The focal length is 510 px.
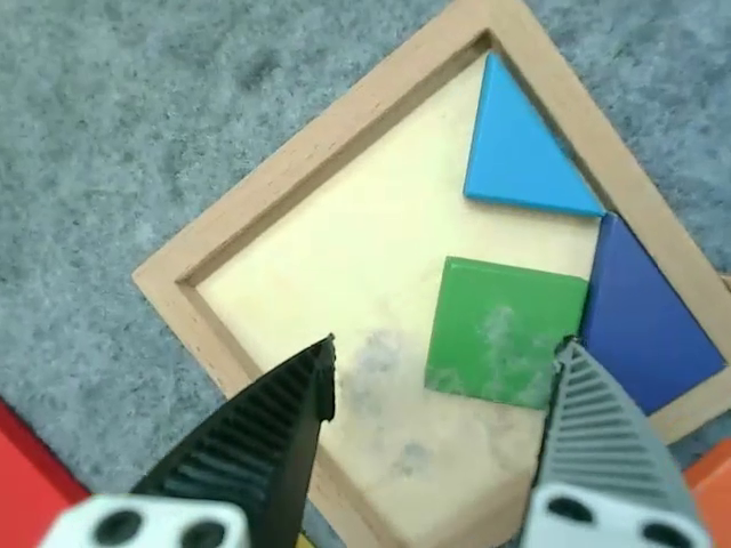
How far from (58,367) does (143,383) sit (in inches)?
1.05

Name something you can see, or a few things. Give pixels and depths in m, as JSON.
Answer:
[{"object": "tray", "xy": [310, 150], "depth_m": 0.127}, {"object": "light blue triangle", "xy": [520, 154], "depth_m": 0.119}, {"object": "dark blue triangle", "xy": [640, 321], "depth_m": 0.121}, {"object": "green square", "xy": [508, 331], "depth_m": 0.127}]

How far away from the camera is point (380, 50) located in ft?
0.422

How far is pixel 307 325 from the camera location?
138 mm

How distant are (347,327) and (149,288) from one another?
5.4 centimetres

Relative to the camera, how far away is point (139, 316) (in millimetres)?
150

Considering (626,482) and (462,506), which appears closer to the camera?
(626,482)

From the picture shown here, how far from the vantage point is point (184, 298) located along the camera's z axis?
0.453 feet

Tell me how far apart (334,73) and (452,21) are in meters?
0.032

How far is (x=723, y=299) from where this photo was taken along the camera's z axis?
118 millimetres

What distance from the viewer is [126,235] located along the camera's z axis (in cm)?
14.7

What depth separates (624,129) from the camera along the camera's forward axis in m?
0.118

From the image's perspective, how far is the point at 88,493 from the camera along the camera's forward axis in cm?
15.9

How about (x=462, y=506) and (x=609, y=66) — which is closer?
(x=609, y=66)

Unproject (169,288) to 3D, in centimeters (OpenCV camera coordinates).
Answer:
(-5.2, 0.4, 13.8)

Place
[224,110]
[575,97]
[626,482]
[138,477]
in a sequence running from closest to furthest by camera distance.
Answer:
[626,482], [575,97], [224,110], [138,477]

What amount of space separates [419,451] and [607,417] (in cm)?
5.8

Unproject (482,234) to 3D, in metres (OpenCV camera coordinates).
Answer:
(0.029, -0.010, 0.129)
